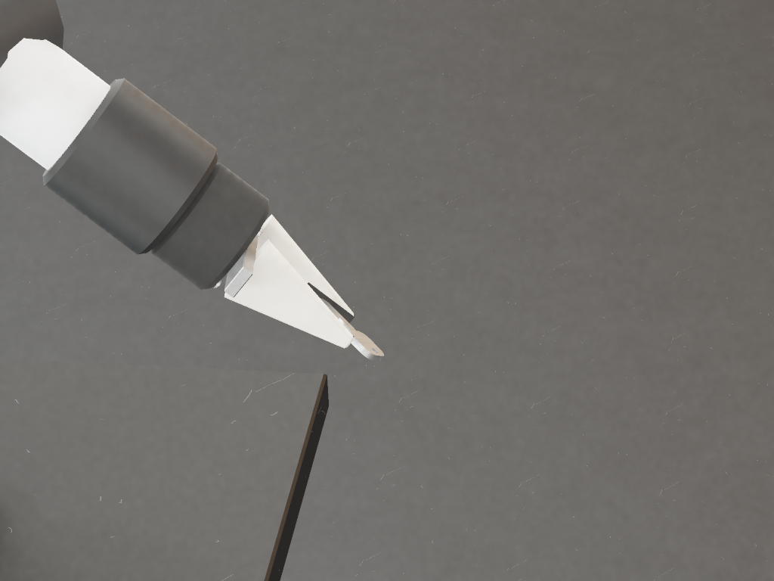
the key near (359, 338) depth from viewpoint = 4 feet
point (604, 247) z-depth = 10 feet
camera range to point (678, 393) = 9 feet
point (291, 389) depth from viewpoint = 5 feet
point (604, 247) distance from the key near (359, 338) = 6 feet
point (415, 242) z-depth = 11 feet
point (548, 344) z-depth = 10 feet
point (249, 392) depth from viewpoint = 5 feet
